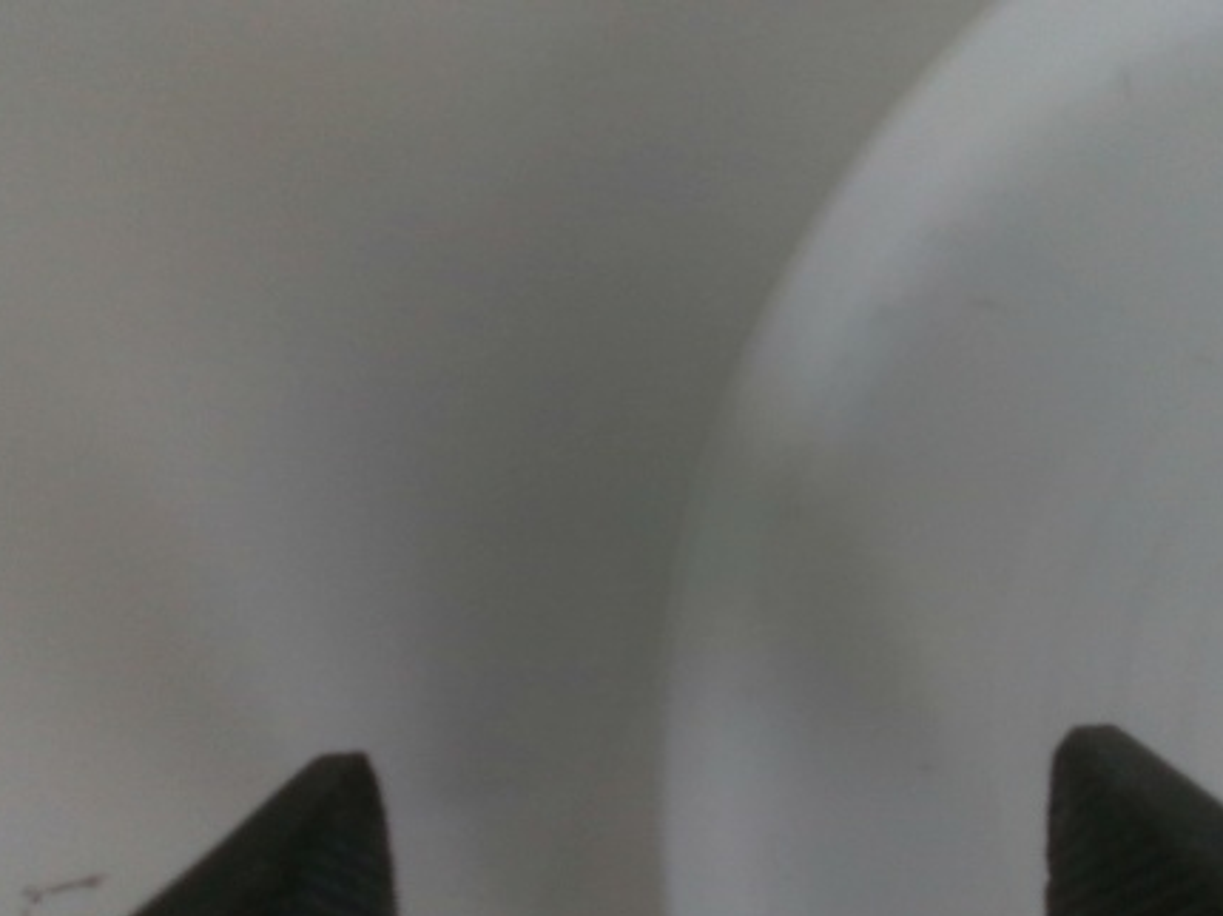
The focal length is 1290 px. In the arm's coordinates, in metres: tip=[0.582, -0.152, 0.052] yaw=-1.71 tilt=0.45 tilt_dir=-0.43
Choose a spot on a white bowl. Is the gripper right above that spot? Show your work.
White bowl: pixel (1201, 513)
Spot straight below the gripper: (709, 823)
Offset right in the image ≈ 0.055 m
Offset up in the image ≈ 0.031 m
Image right, in the arm's axes = (cos(yaw), sin(yaw)) = (cos(-1.71), sin(-1.71)) = (-0.139, -0.990)
Image up, in the arm's axes = (-sin(yaw), cos(yaw)) = (0.990, -0.139)
Move = offset right * image right + offset up * image up = 0.055 * (-0.139, -0.990) + 0.031 * (0.990, -0.139) = (0.023, -0.059) m
Goal = tip + move = (0.582, -0.152) + (0.023, -0.059) = (0.605, -0.211) m
Length of the move = sqrt(0.023^2 + (-0.059)^2) = 0.063 m
Lined up (within 0.02 m)? 0.063 >= 0.02, so no
